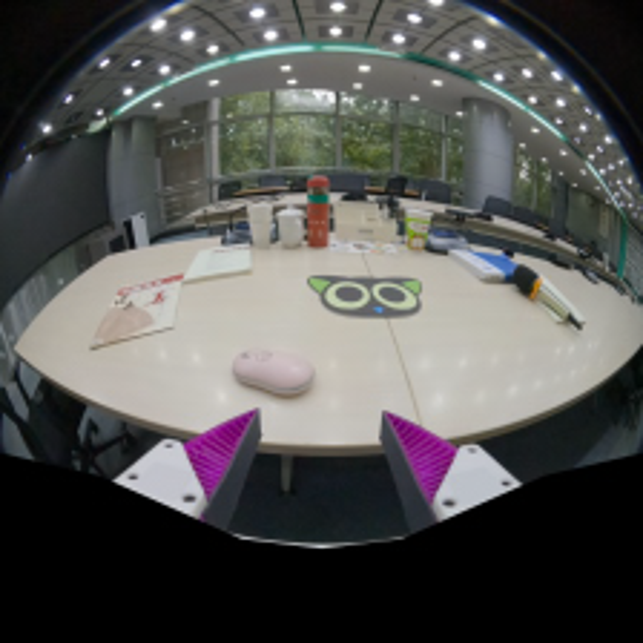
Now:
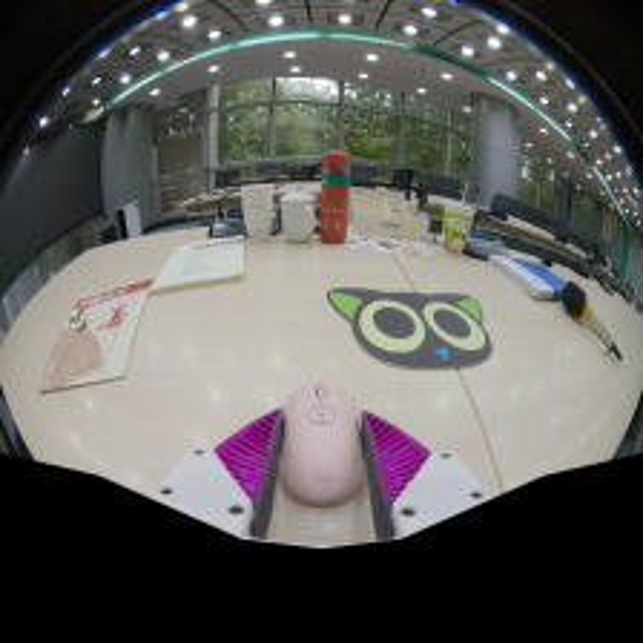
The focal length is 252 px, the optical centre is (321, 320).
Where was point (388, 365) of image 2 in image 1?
[339, 316]
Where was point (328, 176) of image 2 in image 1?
[312, 196]
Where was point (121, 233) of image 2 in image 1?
[130, 243]
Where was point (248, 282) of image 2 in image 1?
[254, 274]
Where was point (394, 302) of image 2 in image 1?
[352, 283]
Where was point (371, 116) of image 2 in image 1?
[368, 124]
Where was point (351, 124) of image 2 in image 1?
[349, 133]
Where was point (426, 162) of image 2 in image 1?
[424, 167]
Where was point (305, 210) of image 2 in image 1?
[296, 223]
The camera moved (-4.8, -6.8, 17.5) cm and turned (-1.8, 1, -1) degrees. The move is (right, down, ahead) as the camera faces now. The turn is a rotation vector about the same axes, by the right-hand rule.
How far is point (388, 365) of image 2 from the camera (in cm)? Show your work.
Same point in image 1: (339, 316)
Lens distortion: small
Without the rotation = (339, 316) rotated by (1.8, -1, 1) degrees = (335, 308)
Disparity in y = 308 − 365 = -57 px
Pixels from centre = 308 − 320 = -12 px
Depth = (focal length × move down − pixels from centre × move ahead) / disparity = (252 × (-6.8) − (-12) × 17.5) / (-57) = (-1713.6 − (-210)) / (-57) = -1503.6 / (-57) = 26.4 cm
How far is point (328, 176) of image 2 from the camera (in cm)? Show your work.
Same point in image 1: (312, 196)
Lens distortion: too large to triangulate
Depth by eye ≈ 48.5 cm
